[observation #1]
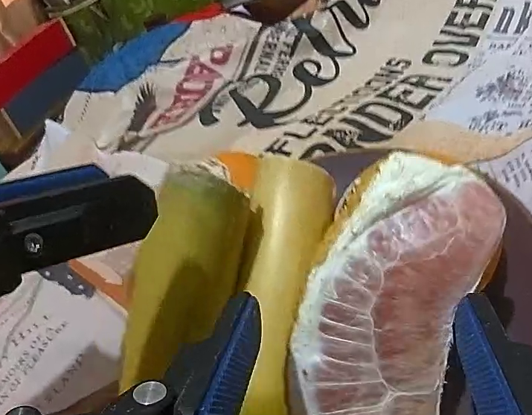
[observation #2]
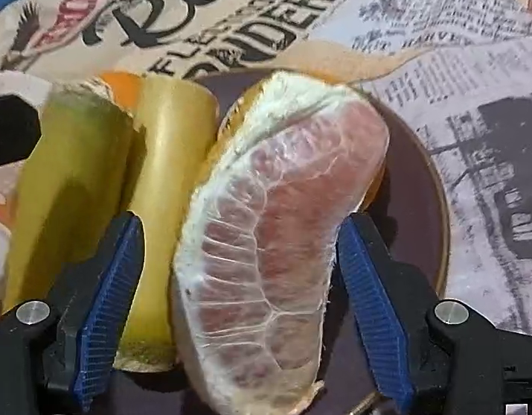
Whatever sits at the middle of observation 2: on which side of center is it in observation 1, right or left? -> right
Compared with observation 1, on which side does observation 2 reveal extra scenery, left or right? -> right
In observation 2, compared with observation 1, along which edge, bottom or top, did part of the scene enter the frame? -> bottom
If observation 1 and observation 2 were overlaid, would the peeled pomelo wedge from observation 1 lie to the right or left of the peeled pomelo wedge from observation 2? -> right
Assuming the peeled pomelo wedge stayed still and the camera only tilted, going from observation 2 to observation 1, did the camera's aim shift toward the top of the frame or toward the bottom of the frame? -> toward the top of the frame
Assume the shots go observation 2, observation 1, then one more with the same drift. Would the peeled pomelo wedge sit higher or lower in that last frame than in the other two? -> lower
